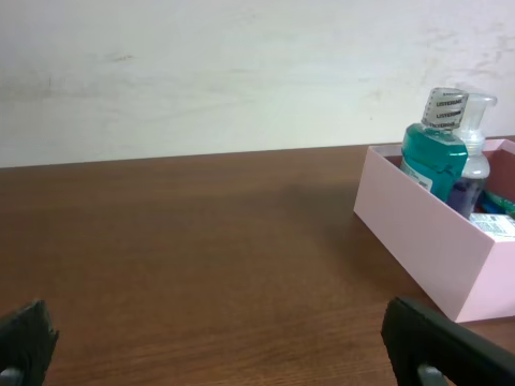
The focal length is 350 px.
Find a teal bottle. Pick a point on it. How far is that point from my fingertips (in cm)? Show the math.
Where the fingertips would meet: at (219, 317), depth ≈ 9.5 cm
Teal bottle: at (433, 150), depth ≈ 32.9 cm
Forward = object depth − fingertip depth = 32.9 − 9.5 = 23.4 cm
Right of the fingertips ≈ 20.2 cm
Down from the fingertips ≈ -7.5 cm
Total distance = √(forward² + right² + down²) = √(23.4² + 20.2² + (-7.5)²) = 31.8 cm
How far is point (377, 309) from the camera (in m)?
0.32
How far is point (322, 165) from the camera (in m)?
0.60
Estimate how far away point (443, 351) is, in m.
0.07
